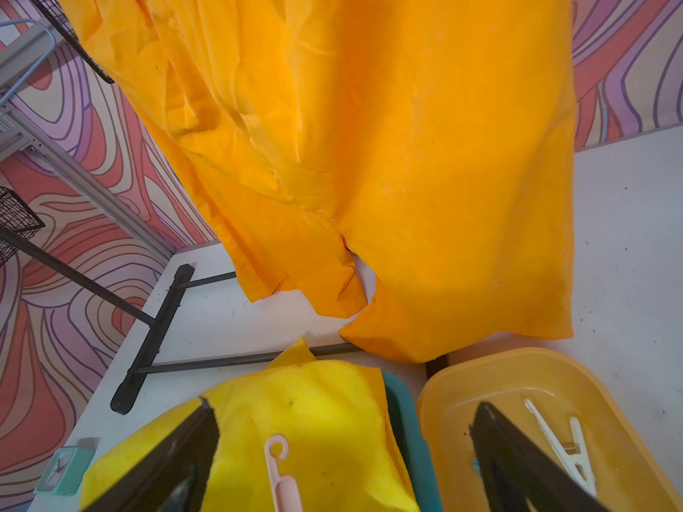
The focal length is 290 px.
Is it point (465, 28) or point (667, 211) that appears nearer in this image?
point (465, 28)

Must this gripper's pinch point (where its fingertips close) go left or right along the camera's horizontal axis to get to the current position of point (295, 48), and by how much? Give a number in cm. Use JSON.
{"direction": "left", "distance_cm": 2.4}

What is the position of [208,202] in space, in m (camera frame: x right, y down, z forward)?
(-0.205, -0.076, 0.445)

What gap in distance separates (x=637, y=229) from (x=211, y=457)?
52.6 centimetres

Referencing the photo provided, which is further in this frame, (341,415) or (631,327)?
(631,327)

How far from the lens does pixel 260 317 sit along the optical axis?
0.549 metres

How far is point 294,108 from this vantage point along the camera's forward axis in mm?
172

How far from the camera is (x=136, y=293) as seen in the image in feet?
2.567

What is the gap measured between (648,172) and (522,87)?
18.94 inches

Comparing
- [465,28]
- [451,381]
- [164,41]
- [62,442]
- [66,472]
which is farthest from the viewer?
[62,442]

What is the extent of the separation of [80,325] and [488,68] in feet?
2.882

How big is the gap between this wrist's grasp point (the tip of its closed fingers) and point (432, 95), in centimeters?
13.8

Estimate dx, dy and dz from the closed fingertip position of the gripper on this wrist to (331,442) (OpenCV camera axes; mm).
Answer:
(-11, 102, 157)

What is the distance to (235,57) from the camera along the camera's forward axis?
16.5 centimetres

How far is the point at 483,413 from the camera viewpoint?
9.0 centimetres

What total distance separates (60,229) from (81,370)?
0.298m

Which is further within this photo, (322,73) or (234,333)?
(234,333)

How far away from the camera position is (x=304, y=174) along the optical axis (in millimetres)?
216

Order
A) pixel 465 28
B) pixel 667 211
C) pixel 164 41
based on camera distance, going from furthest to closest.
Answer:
pixel 667 211 → pixel 164 41 → pixel 465 28

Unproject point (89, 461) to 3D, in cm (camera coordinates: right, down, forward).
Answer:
(-43.3, 33.1, 50.1)

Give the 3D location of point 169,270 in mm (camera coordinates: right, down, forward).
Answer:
(-463, 36, 784)

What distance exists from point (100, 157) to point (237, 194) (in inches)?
19.65

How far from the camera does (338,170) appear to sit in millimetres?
225

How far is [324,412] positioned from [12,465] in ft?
2.241

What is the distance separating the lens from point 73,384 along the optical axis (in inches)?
24.94

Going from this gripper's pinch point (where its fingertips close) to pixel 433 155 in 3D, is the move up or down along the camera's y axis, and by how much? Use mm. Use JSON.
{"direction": "up", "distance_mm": 103}

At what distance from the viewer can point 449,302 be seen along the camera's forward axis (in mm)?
235
